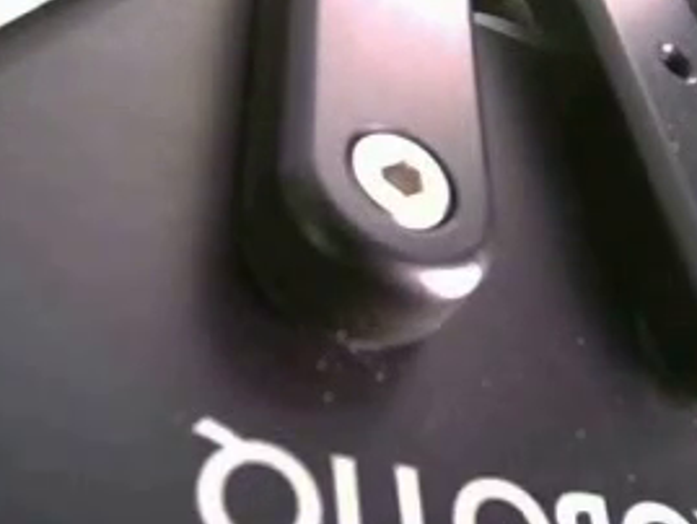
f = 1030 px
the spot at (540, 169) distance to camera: 9.1 cm
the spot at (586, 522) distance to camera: 6.8 cm
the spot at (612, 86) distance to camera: 9.5 cm
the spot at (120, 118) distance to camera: 7.3 cm
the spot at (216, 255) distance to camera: 6.9 cm
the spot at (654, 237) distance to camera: 8.5 cm
